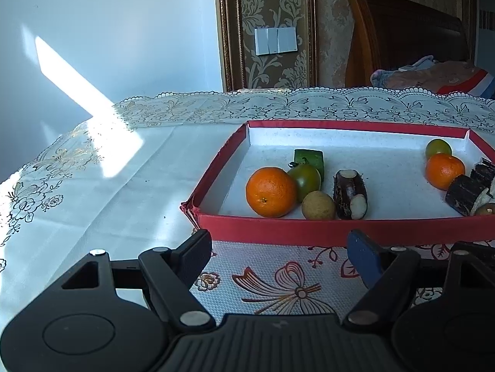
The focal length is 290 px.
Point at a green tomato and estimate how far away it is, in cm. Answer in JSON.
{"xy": [305, 176], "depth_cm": 25.5}
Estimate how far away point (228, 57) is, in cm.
81.4
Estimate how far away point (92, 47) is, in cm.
62.4
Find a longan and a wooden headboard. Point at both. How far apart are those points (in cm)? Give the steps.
Longan: pixel (318, 205), depth ≈ 22.6 cm
Wooden headboard: pixel (405, 29), depth ≈ 130.5 cm
Offset across the image ≈ 99.6 cm
Depth offset = 130.5 − 22.6 = 107.9 cm
Straight-line distance = √(offset across the image² + depth offset²) = √(99.6² + 107.9²) = 146.8 cm
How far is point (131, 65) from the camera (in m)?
0.719
